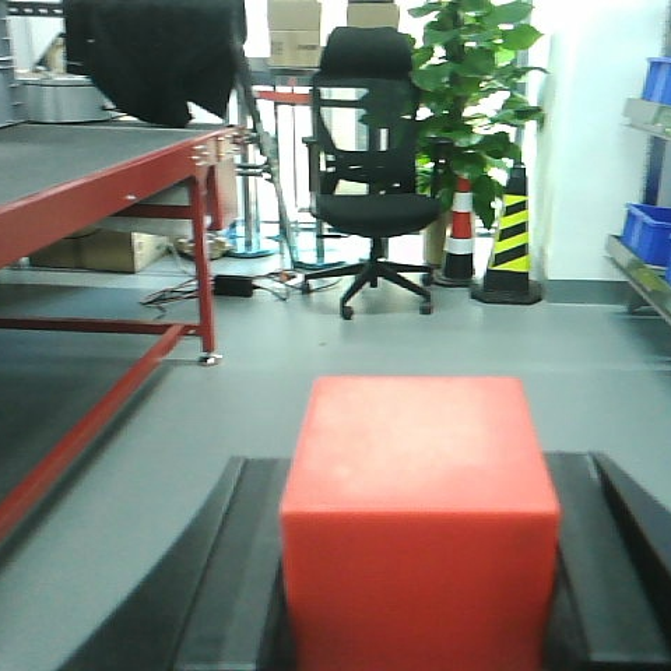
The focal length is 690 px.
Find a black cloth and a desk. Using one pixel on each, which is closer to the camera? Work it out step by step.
Black cloth: at (158, 58), depth ≈ 241.1 cm
Desk: at (59, 174), depth ≈ 167.7 cm
Depths: 167.7 < 241.1
Answer: desk
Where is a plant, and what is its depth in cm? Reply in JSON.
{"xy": [471, 77], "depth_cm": 320.0}
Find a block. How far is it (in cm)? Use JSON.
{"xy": [421, 519], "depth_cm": 8.0}
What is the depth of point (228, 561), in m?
0.084
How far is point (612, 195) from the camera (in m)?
2.930
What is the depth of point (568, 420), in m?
2.131
